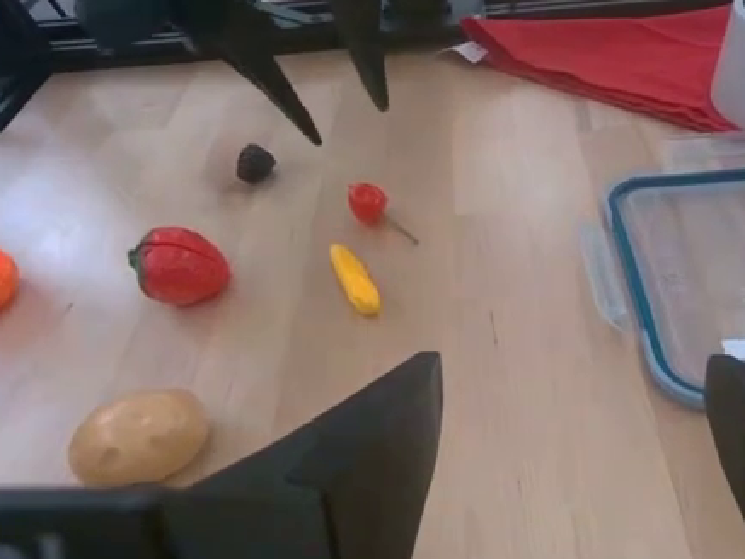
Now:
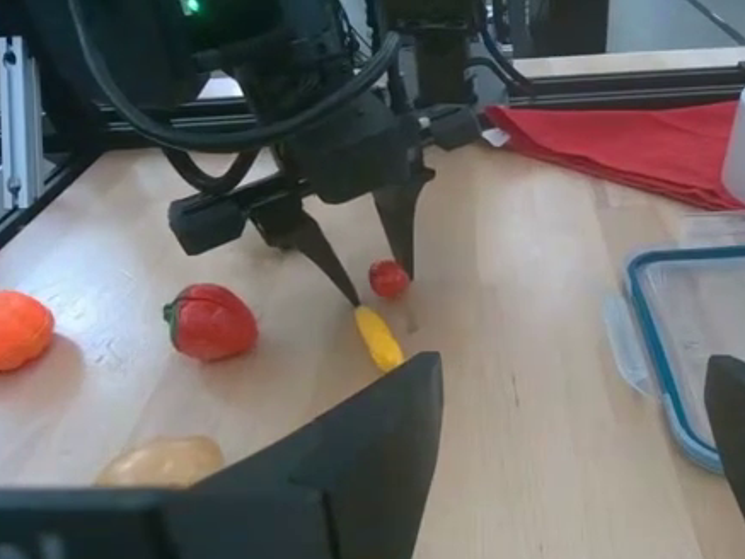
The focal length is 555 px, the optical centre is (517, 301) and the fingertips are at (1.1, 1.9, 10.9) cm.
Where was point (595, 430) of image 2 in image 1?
[573, 368]
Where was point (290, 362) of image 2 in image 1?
[265, 304]
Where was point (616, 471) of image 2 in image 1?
[592, 408]
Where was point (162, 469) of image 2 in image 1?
[141, 423]
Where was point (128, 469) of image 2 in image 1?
[108, 421]
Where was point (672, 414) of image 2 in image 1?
[649, 351]
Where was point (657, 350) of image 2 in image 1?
[636, 284]
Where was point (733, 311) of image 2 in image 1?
[715, 240]
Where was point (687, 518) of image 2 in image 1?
[662, 455]
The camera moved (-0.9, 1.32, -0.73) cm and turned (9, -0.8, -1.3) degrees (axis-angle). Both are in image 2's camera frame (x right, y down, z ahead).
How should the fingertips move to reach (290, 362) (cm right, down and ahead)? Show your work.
In image 1: (265, 304)
Lens distortion: small
Without the rotation = (265, 304) rotated by (-9, 0.8, 1.3) degrees = (270, 386)
Parallax in y = 386 - 362 = 24 px
Pixels from centre = 386 - 301 = 85 px
Depth = (focal length * move down - pixels from centre * move ahead) / parallax = (555 * 1.32 - 85 * (-0.73)) / 24 = (732.6 - (-62.05)) / 24 = 794.65 / 24 = 33.1 cm
Right of the camera = (x - centre x) * depth / focal length = (290 - 517) * 33.1 / 555 = -13.5 cm
Down from the camera = (y - centre y) * depth / focal length = (362 - 301) * 33.1 / 555 = 3.6 cm
From the fingertips = (right, down, depth) - fingertips = (-13.5, 3.6, 33.1) - (1.1, 1.9, 10.9) = (-14.6, 1.7, 22.2) cm
Would the fingertips close on that exact spot? no
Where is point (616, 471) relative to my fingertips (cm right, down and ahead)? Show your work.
In image 1: (592, 408)
Lens distortion: small
Without the rotation = (592, 408) rotated by (-9, 0.8, 1.3) degrees = (600, 504)
Parallax in y = 504 - 471 = 33 px
Pixels from centre = 504 - 301 = 203 px
Depth = (focal length * move down - pixels from centre * move ahead) / parallax = (555 * 1.32 - 203 * (-0.73)) / 33 = (732.6 - (-148.19)) / 33 = 880.79 / 33 = 26.7 cm
Right of the camera = (x - centre x) * depth / focal length = (616 - 517) * 26.7 / 555 = 4.8 cm
Down from the camera = (y - centre y) * depth / focal length = (471 - 301) * 26.7 / 555 = 8.2 cm
From the fingertips = (right, down, depth) - fingertips = (4.8, 8.2, 26.7) - (1.1, 1.9, 10.9) = (3.7, 6.3, 15.8) cm
Would the fingertips close on that exact spot? no
